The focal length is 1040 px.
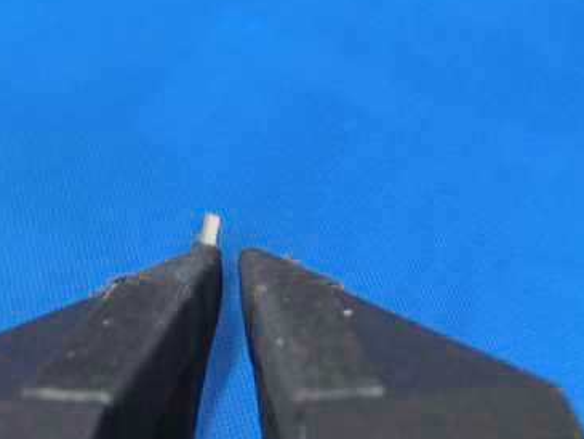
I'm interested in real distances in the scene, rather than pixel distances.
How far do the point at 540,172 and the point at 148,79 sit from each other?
0.12 m

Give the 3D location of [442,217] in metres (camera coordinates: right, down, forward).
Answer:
(0.043, -0.001, 0.299)

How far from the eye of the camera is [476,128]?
12.78 inches

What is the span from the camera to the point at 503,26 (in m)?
0.36

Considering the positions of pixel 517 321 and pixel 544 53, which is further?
pixel 544 53

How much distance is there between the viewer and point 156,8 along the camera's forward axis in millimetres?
339

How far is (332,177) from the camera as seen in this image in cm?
30.1

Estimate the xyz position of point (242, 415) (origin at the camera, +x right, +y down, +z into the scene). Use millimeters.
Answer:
(-12, 47, 250)

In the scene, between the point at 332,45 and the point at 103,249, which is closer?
the point at 103,249

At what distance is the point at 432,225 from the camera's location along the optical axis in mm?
296

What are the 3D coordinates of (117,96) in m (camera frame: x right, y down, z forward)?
(-0.052, -0.037, 0.311)

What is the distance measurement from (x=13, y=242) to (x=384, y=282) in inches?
3.90

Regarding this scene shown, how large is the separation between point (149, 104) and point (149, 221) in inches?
1.76

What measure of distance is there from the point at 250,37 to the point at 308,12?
0.02m

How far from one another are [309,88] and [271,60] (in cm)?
1.7

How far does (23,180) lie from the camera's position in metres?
0.29

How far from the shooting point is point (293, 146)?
1.008ft

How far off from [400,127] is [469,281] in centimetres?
5.8

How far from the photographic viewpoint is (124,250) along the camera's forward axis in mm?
276

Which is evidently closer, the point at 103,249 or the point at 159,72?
the point at 103,249

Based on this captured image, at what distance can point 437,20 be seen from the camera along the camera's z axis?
35.6cm
